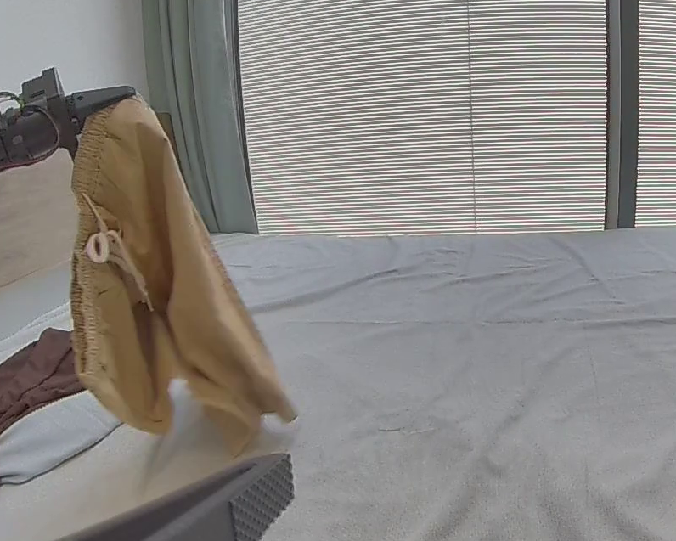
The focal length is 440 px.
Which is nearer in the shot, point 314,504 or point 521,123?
point 314,504

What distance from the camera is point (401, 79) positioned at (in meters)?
1.481

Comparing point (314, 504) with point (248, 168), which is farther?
point (248, 168)

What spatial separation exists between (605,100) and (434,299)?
1002mm

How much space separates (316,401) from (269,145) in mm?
1276

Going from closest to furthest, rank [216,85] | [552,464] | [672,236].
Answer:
[552,464] < [672,236] < [216,85]

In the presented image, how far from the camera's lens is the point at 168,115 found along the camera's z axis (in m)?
1.657

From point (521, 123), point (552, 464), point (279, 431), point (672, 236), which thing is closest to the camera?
point (552, 464)

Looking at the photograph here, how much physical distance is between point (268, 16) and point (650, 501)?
1.828m

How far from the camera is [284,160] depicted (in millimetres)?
1719

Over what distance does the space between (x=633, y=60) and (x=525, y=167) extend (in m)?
0.530

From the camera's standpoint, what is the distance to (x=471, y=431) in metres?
0.522

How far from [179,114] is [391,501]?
1573 millimetres

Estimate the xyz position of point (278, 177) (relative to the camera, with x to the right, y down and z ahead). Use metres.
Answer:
(-0.237, -0.352, 1.745)

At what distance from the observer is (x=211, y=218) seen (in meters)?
1.742

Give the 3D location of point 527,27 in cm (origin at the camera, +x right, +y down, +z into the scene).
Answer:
(60.2, -84.0, 127.4)

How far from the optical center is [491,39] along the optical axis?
4.367 ft

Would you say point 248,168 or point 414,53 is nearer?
point 414,53

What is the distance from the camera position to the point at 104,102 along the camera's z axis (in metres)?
0.425

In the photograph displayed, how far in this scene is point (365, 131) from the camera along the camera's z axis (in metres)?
1.580

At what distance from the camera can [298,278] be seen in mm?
1177

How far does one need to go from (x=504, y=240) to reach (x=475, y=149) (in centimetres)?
39.2

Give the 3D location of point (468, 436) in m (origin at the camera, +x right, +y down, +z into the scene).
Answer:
(0.150, 0.208, 0.513)
